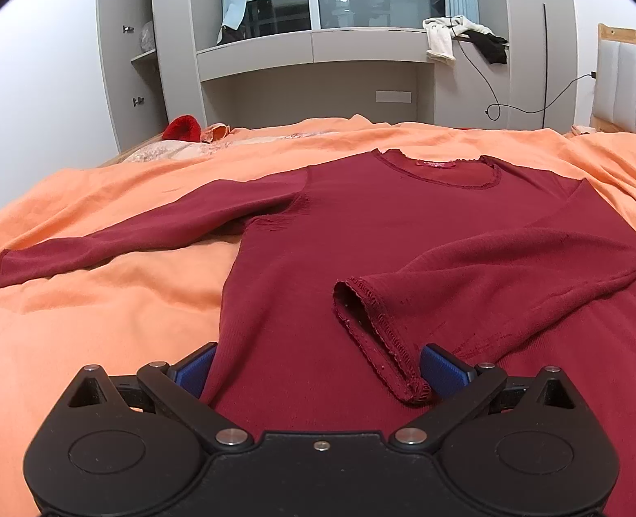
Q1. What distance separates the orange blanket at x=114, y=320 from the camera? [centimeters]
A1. 17.2 cm

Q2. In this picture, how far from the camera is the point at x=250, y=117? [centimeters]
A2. 215.3 cm

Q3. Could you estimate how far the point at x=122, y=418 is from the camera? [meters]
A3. 0.059 m

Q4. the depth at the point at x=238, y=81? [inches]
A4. 77.9 in

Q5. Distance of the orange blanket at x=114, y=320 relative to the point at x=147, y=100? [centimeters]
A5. 228.7 cm

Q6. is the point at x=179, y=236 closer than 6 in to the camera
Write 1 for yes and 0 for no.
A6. 0

